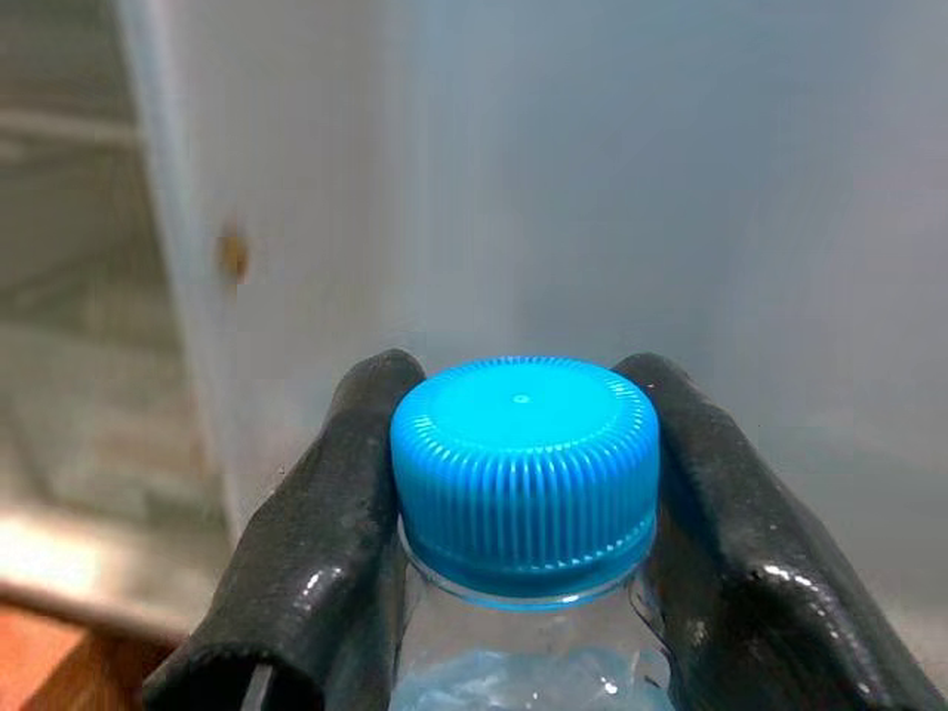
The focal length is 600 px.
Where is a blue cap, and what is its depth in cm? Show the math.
Position in the image: (525, 458)
Opposite edges: (396, 477), (656, 477)
Apparent size = 656 - 396 = 260 px
True size ≈ 2.9 cm
Depth = focal length * true size / apparent size = 600 * 2.9 / 260 = 6.7 cm
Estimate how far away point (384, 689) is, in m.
0.064
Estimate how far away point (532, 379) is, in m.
0.077
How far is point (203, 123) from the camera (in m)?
0.141
